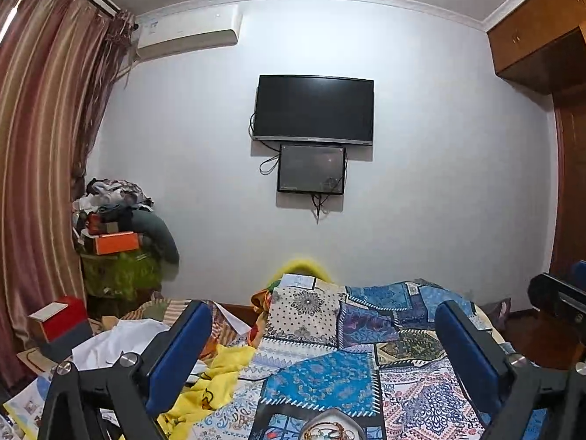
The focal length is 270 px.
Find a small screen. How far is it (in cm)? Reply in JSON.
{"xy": [311, 168], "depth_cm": 155.8}
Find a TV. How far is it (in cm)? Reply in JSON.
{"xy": [313, 110], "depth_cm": 152.3}
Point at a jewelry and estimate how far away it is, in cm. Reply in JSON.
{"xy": [329, 431], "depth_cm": 32.8}
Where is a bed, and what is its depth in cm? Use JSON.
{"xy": [428, 409], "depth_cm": 34.5}
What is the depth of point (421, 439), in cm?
28.3
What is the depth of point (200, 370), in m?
0.66
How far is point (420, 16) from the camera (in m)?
1.52
